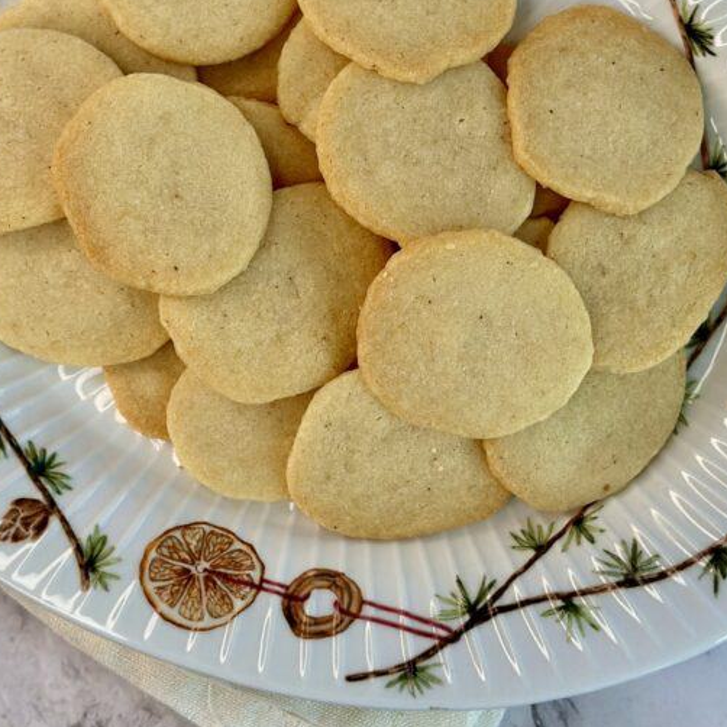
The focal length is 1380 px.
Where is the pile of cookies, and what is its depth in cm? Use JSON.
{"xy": [336, 200], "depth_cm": 33.7}
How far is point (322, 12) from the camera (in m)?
0.332
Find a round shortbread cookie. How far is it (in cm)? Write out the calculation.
Position in the image: (472, 333)
Edge pixels: (356, 328), (591, 342)
Apparent span = √((591 − 356)² + (342 − 328)²) = 235 px
Physical span ≈ 5.6 cm
Depth = focal length × physical span ÷ apparent span = 1380 × 5.6 ÷ 235 = 32.9 cm
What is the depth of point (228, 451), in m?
0.347
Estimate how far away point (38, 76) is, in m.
0.338
